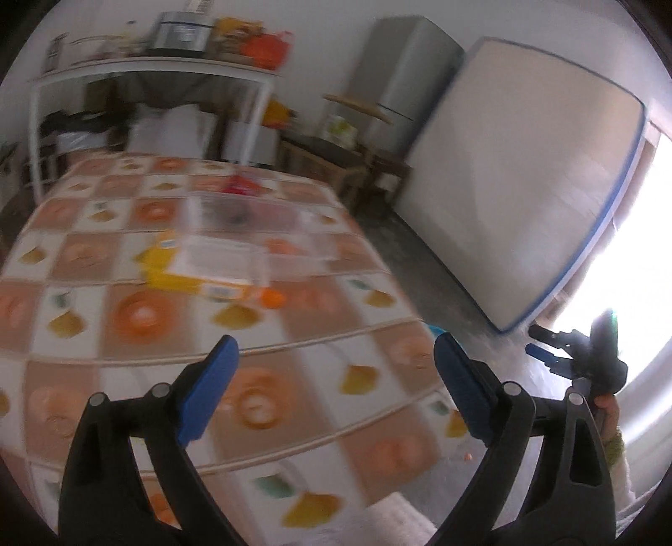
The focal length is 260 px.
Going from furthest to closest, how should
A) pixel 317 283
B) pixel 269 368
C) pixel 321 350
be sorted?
pixel 317 283 > pixel 321 350 > pixel 269 368

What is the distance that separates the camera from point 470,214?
1.474m

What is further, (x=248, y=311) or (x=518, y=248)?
(x=518, y=248)

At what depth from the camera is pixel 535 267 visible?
3.699 feet

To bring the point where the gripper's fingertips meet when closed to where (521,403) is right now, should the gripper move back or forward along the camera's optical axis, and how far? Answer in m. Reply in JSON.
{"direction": "back", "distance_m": 0.072}

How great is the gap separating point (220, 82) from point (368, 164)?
1.267 meters

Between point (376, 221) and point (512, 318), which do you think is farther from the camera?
point (376, 221)

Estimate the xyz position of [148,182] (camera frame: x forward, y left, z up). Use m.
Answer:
(0.366, 0.351, 0.159)

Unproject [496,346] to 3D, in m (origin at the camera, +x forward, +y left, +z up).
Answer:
(1.179, -0.876, -0.432)

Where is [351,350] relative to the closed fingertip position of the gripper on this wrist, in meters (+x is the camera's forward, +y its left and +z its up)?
(0.141, -0.016, -0.056)

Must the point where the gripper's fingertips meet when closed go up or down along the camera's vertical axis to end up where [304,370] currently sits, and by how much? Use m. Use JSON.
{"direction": "down", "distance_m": 0.063}

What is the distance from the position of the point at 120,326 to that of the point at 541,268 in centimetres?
162.4

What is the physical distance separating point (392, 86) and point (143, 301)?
2.013 metres

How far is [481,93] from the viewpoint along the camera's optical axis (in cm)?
133.1

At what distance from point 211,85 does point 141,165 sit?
1532 millimetres

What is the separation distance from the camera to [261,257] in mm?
293

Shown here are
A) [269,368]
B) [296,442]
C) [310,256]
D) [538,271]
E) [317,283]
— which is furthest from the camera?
[538,271]

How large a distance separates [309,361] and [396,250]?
1.386m

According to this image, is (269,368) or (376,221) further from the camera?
(376,221)

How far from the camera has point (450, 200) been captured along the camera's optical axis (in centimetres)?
159.9

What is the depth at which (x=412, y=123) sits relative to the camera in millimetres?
1834

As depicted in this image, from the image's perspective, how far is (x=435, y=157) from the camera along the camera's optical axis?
169.0 cm

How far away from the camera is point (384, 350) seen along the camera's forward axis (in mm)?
288

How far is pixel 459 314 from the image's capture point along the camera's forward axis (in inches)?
50.56

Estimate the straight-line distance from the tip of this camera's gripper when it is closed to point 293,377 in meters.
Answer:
0.121

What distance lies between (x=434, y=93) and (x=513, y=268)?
60.00 inches

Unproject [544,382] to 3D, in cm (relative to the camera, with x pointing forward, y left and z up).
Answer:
(108.7, -128.6, -70.9)
